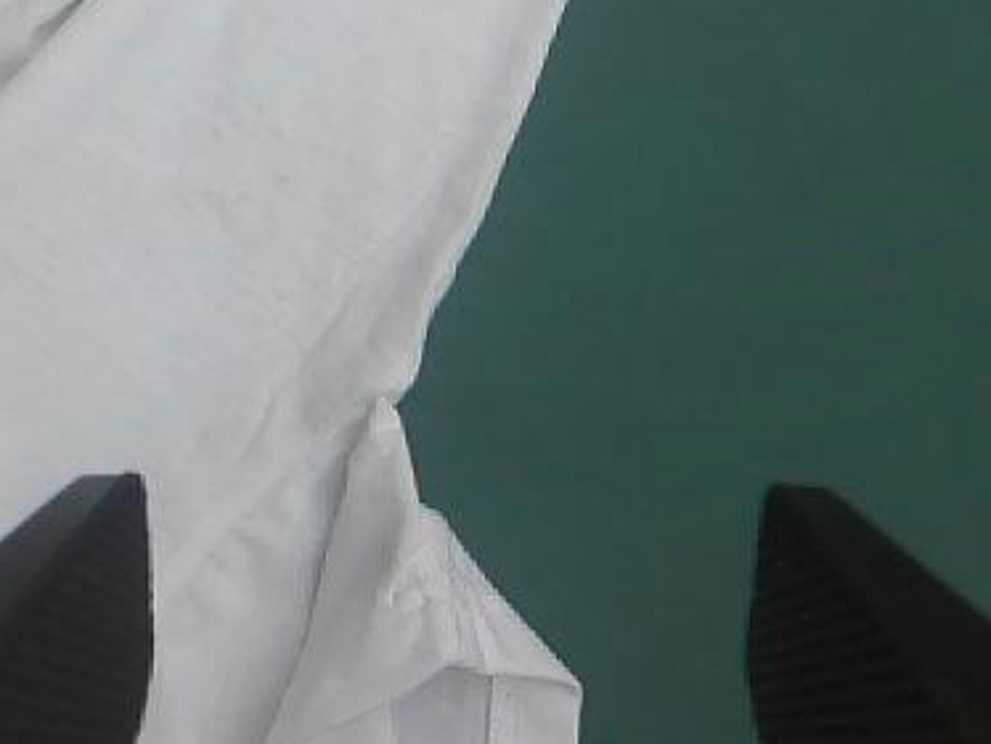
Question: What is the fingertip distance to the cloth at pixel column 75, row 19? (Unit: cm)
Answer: roughly 24.1 cm

